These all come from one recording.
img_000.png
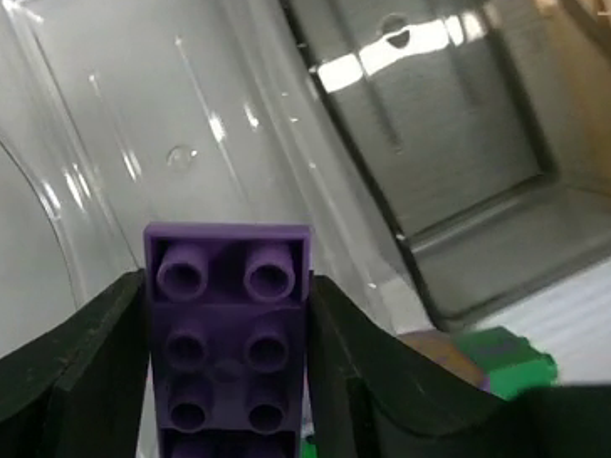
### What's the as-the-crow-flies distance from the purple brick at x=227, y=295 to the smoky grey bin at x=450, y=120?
5.3 inches.

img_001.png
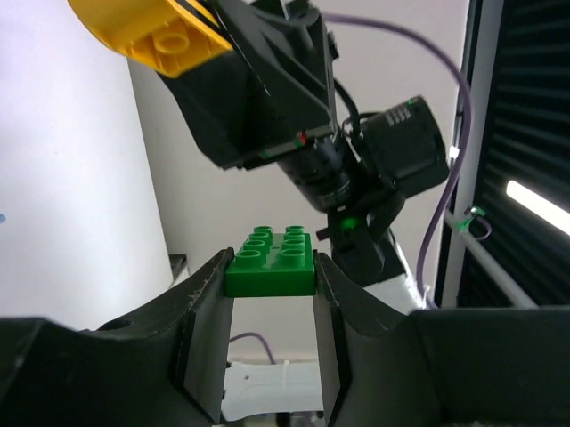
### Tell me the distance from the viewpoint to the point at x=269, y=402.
18.6 inches.

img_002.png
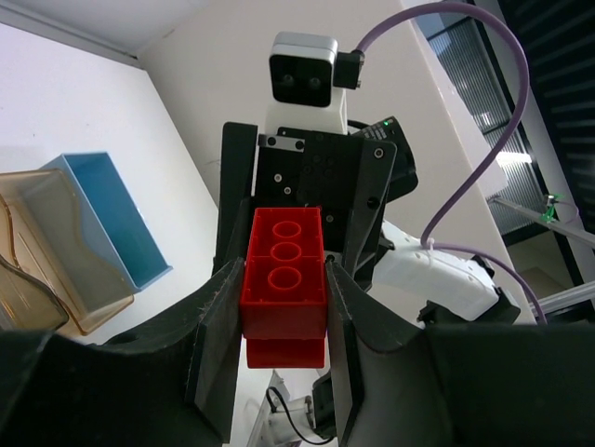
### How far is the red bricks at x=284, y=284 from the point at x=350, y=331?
2.6 inches.

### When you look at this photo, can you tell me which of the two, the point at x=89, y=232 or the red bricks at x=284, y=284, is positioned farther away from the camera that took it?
The point at x=89, y=232.

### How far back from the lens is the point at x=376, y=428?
2.4 inches.

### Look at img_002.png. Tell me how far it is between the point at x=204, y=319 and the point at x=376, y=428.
1.8 inches.

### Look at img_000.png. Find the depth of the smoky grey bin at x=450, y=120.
9.3 inches.

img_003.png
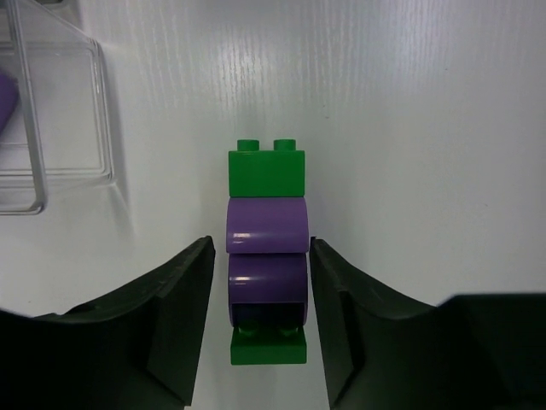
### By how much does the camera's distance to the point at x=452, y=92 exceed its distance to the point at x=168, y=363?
3.6 inches.

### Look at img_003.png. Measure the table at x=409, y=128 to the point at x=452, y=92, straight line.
1.1 inches.

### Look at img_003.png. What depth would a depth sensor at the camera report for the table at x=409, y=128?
7.1 inches.

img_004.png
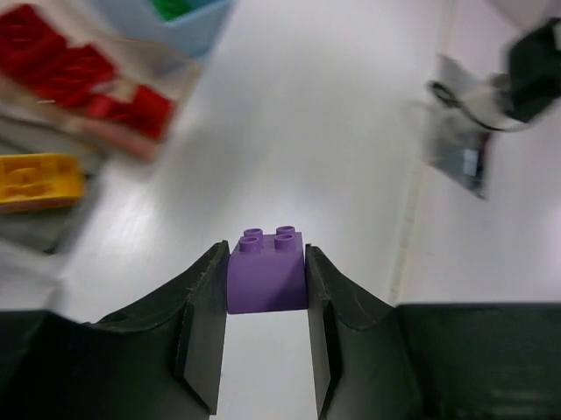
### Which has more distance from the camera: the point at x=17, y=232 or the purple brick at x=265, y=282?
The point at x=17, y=232.

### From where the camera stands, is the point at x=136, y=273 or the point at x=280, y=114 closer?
The point at x=136, y=273.

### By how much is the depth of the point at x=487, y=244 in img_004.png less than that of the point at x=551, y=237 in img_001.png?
79.5 inches.

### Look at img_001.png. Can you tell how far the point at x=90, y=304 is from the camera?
18.0 inches.

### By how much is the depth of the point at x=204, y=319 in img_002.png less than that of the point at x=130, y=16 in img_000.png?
5.2 inches.

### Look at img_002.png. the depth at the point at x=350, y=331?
3.1 inches.

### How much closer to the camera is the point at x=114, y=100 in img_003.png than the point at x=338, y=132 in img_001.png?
3.3 inches.

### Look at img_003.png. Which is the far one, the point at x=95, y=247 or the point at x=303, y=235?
The point at x=95, y=247.

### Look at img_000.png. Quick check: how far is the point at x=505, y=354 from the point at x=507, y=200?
2.3 inches.

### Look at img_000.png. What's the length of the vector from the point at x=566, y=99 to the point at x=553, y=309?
3.1 inches.

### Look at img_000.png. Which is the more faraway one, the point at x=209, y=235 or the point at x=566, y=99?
The point at x=566, y=99.

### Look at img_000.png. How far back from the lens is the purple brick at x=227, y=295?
5.2 inches.

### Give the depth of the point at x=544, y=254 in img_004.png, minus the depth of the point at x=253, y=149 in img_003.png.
16.5 inches.

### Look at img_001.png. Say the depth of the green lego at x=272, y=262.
5.3 inches.

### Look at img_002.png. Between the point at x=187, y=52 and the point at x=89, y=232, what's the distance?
23.8 inches.

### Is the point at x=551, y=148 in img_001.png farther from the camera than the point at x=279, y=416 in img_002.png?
Yes.

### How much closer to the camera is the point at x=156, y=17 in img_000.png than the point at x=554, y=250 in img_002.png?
122.5 inches.

